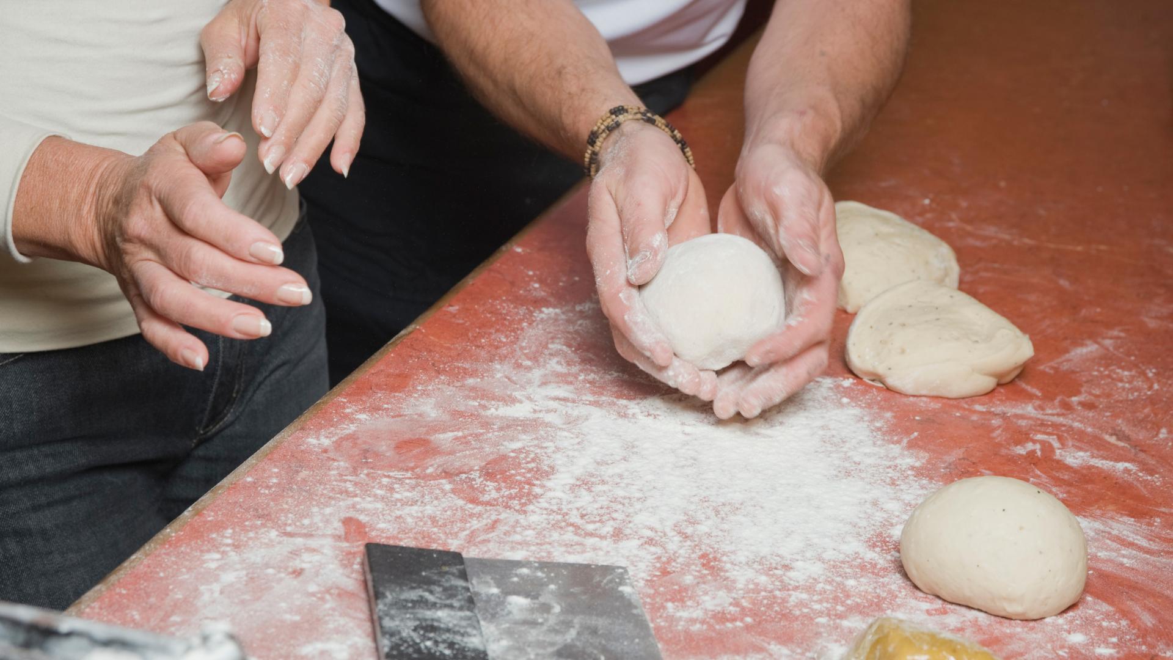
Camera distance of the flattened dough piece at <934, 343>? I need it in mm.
980 millimeters

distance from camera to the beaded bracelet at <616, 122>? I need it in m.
1.032 meters

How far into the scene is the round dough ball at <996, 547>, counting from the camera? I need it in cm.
80.1 centimeters

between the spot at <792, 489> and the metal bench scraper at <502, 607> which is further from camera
the spot at <792, 489>

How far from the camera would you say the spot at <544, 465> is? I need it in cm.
87.8 centimeters

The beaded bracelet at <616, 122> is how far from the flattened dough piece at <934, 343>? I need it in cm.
24.7 centimeters

